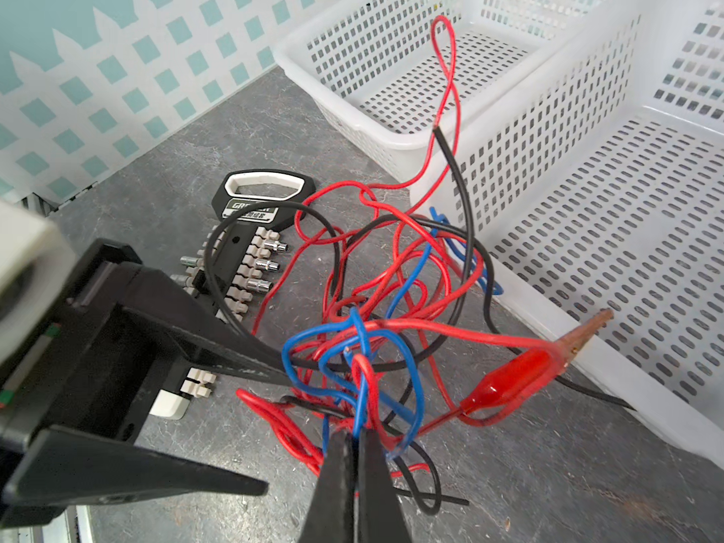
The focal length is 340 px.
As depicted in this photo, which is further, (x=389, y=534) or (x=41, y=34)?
(x=41, y=34)

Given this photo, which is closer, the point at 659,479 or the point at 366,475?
the point at 366,475

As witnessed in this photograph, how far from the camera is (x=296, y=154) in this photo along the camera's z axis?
454mm

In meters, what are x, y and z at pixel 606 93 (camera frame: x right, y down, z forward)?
(0.238, -0.162, 0.327)

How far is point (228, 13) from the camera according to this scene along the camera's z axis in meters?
0.559

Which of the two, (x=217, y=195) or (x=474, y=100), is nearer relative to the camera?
(x=474, y=100)

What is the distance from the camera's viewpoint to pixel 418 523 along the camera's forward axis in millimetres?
237

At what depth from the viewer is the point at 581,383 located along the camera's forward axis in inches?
10.17

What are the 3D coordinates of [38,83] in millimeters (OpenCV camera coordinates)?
(-466, -253, 467)

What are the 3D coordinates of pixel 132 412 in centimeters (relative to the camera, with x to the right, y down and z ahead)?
(-11.1, 6.4, 16.1)

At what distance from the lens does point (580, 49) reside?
11.03 inches

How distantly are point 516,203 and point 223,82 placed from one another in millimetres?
570

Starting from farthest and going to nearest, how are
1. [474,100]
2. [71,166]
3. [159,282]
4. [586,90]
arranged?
[71,166] → [586,90] → [474,100] → [159,282]

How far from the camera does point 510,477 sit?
0.785 feet

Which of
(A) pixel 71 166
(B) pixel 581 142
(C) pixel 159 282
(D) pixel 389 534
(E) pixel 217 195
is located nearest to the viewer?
(D) pixel 389 534

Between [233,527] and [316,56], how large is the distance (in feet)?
1.535

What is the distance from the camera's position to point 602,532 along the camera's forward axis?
0.714 ft

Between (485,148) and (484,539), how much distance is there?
26.1 cm

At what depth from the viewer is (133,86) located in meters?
0.537

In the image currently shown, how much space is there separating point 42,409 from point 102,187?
0.520 metres

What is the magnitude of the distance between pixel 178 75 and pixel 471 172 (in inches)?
22.02

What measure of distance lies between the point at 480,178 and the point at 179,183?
0.412 metres

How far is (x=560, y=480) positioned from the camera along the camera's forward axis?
23.3 cm
